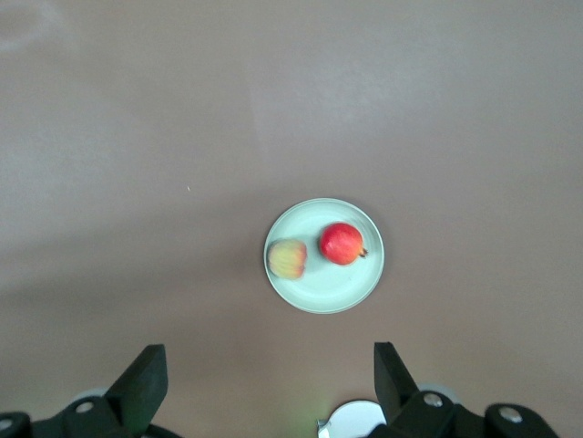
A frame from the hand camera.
- Is the yellowish fruit at pixel (288, 253) wider than what fits between fingers that open to 0.2 m?
- no
- How do I get the red fruit at pixel (341, 241) to the location of the yellowish fruit at pixel (288, 253)? Answer in camera directions: left/right, up/down, forward/back. A rough figure will do.
- 0.09 m left; 0.02 m down; 0.00 m forward
- Is the width of the red fruit at pixel (341, 241) too great for fingers that open to 0.045 m?
- yes
- What 3D move in camera directions (left/right, up/down, forward/back) takes the green plate at pixel (331, 287) to the position of the yellowish fruit at pixel (288, 253)? A rough figure will do.
- 0.08 m left; 0.08 m up; 0.08 m back
